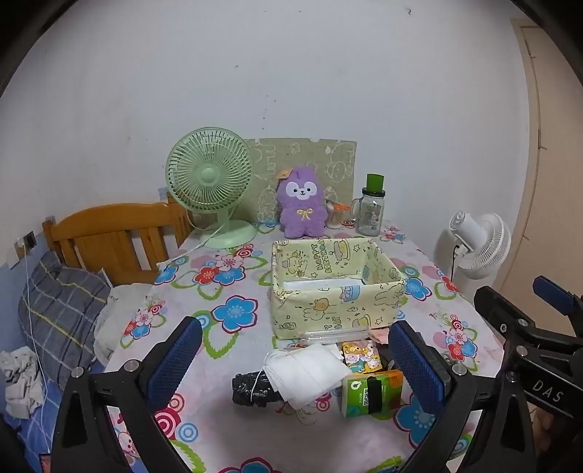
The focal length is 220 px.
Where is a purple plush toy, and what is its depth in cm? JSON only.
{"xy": [300, 193], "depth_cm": 62.8}
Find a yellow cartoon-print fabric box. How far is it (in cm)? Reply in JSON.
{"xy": [371, 304], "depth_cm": 30.5}
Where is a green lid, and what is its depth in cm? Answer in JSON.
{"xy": [375, 181], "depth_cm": 59.1}
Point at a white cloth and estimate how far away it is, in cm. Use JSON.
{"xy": [304, 373], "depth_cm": 22.9}
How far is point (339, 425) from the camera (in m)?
0.206
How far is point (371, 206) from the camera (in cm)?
62.2
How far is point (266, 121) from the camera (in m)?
0.601
